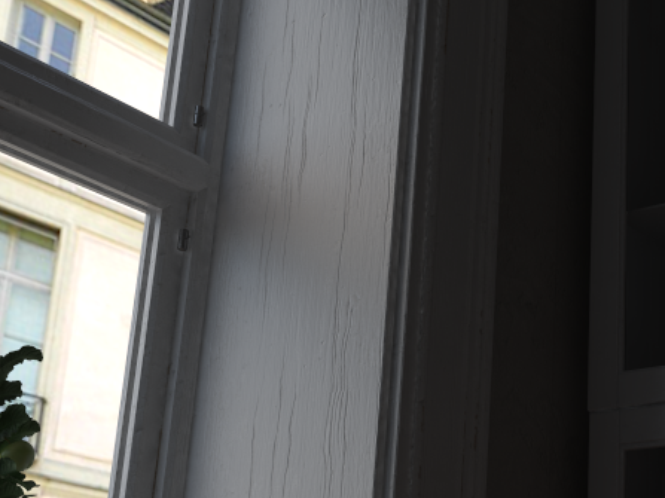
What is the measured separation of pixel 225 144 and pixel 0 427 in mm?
690

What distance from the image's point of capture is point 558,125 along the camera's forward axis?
7.51ft

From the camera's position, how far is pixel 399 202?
1.90 metres

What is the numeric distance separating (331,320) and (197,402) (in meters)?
0.28

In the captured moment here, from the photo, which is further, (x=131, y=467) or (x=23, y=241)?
(x=23, y=241)

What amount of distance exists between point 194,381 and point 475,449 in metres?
0.45

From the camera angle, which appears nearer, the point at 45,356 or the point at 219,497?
the point at 219,497

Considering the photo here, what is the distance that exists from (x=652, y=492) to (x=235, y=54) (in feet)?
3.24

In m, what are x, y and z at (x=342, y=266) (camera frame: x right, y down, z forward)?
(0.02, 0.03, 1.92)

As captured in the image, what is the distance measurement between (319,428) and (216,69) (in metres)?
0.68

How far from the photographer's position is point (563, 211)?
88.6 inches

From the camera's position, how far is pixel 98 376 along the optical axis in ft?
21.3

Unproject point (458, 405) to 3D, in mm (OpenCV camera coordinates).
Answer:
(180, 224, 1882)

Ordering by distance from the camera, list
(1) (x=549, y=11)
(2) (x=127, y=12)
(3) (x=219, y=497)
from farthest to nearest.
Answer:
(2) (x=127, y=12) → (1) (x=549, y=11) → (3) (x=219, y=497)

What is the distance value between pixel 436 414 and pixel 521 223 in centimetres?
44

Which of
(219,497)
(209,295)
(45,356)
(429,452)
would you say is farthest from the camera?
(45,356)

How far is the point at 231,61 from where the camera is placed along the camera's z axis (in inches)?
88.4

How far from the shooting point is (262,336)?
1.99 meters

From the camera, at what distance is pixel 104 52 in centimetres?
688

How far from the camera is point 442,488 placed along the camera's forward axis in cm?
182

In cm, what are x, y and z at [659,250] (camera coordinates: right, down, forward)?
(53, 0, 210)

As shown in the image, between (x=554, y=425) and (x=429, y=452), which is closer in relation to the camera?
(x=429, y=452)

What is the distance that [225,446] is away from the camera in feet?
6.47
